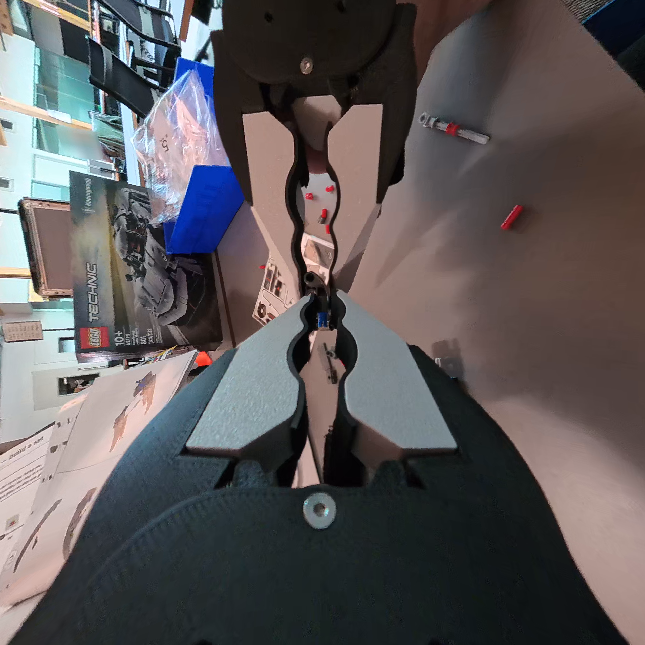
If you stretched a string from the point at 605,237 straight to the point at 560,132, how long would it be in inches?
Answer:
2.7 inches
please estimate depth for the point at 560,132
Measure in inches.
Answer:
6.3 inches
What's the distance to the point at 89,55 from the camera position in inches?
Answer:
64.6 inches
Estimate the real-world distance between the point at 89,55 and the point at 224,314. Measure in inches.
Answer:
87.8 inches
